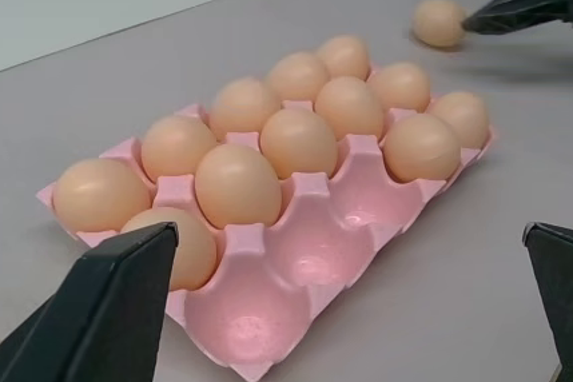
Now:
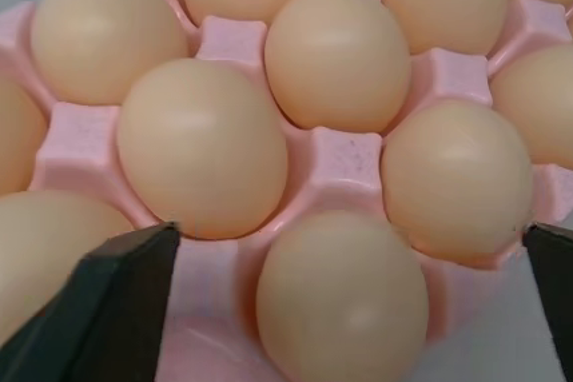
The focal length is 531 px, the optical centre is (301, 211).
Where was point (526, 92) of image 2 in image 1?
[399, 148]
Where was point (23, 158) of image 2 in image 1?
[148, 202]
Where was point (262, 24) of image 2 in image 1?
[256, 133]
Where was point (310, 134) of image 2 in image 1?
[290, 177]
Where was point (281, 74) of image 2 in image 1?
[271, 151]
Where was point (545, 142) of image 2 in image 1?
[413, 170]
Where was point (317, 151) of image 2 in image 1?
[295, 182]
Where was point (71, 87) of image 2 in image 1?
[169, 167]
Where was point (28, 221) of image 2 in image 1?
[165, 216]
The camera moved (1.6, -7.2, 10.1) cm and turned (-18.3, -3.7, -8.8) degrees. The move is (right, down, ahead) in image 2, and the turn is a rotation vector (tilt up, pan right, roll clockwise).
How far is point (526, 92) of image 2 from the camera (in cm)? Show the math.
In image 1: (399, 148)
Lens distortion: small
Corrected for the turn = (399, 148) rotated by (18.3, 3.7, 8.8) degrees = (469, -18)
Shift in y = -18 - 92 = -110 px
Pixels from centre = -18 - 211 = -229 px
Depth = (focal length * move down - pixels from centre * move ahead) / shift = (531 * (-7.2) - (-229) * 10.1) / (-110) = (-3823.2 - (-2312.9)) / (-110) = -1510.3 / (-110) = 13.7 cm
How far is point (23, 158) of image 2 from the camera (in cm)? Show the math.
In image 1: (148, 202)
Lens distortion: small
Corrected for the turn = (148, 202) rotated by (18.3, 3.7, 8.8) degrees = (193, 5)
Shift in x = 193 - 23 = 170 px
Pixels from centre = 193 - 301 = -108 px
Depth = (focal length * move right - pixels from centre * move ahead) / shift = (531 * 1.6 - (-108) * 10.1) / 170 = (849.6 - (-1090.8)) / 170 = 1940.4 / 170 = 11.4 cm
